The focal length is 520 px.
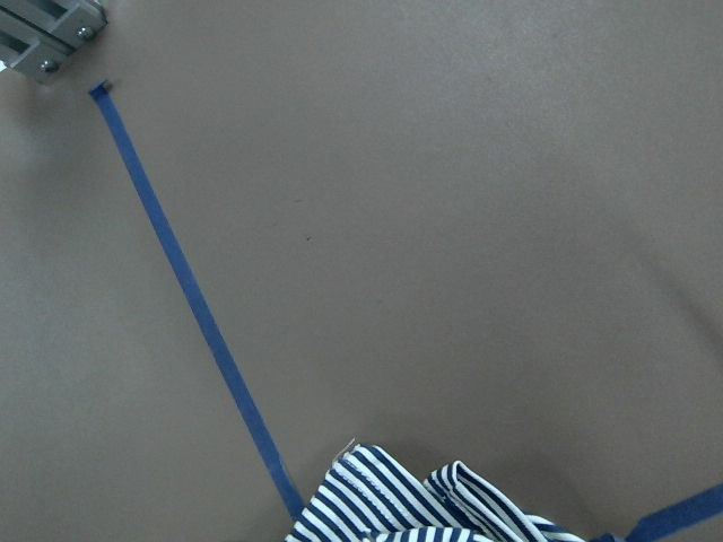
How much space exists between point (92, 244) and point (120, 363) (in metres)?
0.075

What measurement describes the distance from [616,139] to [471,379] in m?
0.125

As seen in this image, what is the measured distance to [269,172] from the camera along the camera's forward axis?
0.282 metres

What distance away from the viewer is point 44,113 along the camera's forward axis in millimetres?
338

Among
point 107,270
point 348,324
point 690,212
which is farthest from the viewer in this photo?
point 107,270

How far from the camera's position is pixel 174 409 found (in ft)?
0.949

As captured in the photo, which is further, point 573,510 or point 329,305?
point 329,305

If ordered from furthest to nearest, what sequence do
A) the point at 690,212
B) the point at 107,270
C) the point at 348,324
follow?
the point at 107,270 → the point at 348,324 → the point at 690,212

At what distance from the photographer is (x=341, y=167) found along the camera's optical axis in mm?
269

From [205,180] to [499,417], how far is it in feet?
0.656

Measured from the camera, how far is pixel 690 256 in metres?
0.216

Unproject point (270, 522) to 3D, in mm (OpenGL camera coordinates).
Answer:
(-47, -128, -265)

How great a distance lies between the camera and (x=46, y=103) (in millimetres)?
338

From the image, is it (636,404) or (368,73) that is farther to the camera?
(368,73)

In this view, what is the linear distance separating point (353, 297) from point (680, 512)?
166 millimetres

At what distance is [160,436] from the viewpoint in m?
0.290

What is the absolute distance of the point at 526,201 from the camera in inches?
9.40

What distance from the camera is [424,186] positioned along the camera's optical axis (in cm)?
25.5

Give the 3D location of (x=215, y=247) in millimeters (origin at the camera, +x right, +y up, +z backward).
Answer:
(-82, 12, -289)

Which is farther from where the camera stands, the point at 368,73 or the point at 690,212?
the point at 368,73

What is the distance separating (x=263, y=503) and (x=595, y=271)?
0.197 m

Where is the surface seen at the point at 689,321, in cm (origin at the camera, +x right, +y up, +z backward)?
(13.4, -2.1, -21.5)

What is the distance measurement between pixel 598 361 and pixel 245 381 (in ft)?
0.565
